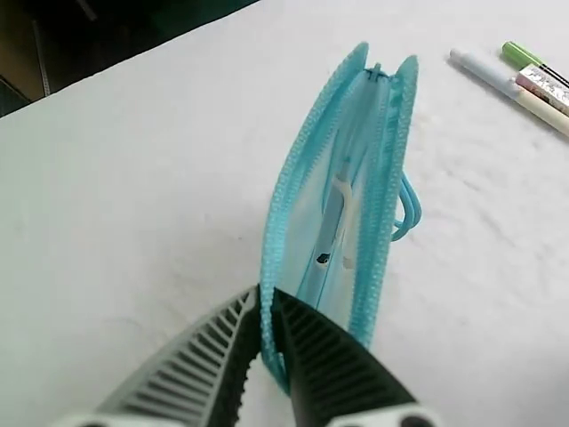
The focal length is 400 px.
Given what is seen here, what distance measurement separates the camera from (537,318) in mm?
259

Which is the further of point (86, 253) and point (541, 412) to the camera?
point (86, 253)

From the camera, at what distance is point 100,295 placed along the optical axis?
0.317 metres

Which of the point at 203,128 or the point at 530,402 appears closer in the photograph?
the point at 530,402

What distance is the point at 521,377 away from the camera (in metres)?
0.248

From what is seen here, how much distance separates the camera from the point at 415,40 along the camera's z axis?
337mm

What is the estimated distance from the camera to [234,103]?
346 millimetres

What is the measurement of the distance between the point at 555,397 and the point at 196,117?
32.3 centimetres

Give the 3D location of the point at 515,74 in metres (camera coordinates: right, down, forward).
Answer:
(0.187, -0.105, 0.317)

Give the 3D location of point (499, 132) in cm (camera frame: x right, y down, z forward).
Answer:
(16.8, -5.7, 30.5)

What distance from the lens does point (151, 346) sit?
0.976 ft

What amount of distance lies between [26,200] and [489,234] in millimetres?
372

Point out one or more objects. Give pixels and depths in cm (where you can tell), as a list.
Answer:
- white pen (484, 71): 31.7 cm
- cream pen (540, 108): 30.0 cm
- pouch (302, 231)
- white clip (342, 221)
- green marker (523, 54): 31.3 cm

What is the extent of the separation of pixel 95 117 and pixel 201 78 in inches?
3.99

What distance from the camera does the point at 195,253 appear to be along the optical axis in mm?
315

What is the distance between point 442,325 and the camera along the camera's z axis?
0.873 feet

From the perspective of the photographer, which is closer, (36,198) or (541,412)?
(541,412)

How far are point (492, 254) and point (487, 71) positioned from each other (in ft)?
0.472
